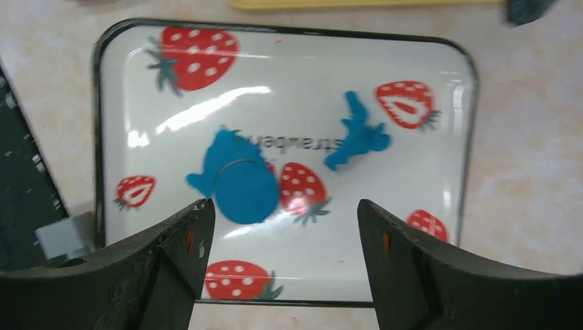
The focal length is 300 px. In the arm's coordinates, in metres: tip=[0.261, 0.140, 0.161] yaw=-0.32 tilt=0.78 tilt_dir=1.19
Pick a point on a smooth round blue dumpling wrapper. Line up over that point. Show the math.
Smooth round blue dumpling wrapper: at (245, 183)
Spot straight below the gripper: (277, 174)
Offset right in the image: about -0.032 m
Offset up in the image: about -0.009 m
Image right, in the arm's axes = (cos(yaw), sin(yaw)) = (cos(-0.32), sin(-0.32)) = (0.949, -0.315)
Image up, in the arm's axes = (-sin(yaw), cos(yaw)) = (0.315, 0.949)
Move = offset right * image right + offset up * image up = -0.032 * (0.949, -0.315) + (-0.009) * (0.315, 0.949) = (-0.033, 0.002) m
New position = tip + move = (0.261, 0.140) + (-0.033, 0.002) = (0.228, 0.142) m
Length of the move = sqrt((-0.033)^2 + 0.002^2) = 0.033 m
Lined up before the move (within 0.02 m)? 0.033 >= 0.02, so no
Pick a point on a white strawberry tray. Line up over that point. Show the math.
White strawberry tray: at (197, 78)
Spot straight below the gripper: (277, 174)
Offset right in the image: about -0.077 m
Offset up in the image: about 0.092 m
Image right, in the arm's axes = (cos(yaw), sin(yaw)) = (cos(-0.32), sin(-0.32)) = (0.949, -0.315)
Image up, in the arm's axes = (-sin(yaw), cos(yaw)) = (0.315, 0.949)
Move = offset right * image right + offset up * image up = -0.077 * (0.949, -0.315) + 0.092 * (0.315, 0.949) = (-0.044, 0.112) m
New position = tip + move = (0.261, 0.140) + (-0.044, 0.112) = (0.217, 0.252) m
Length of the move = sqrt((-0.044)^2 + 0.112^2) = 0.120 m
Lined up before the move (within 0.02 m)? 0.120 >= 0.02, so no
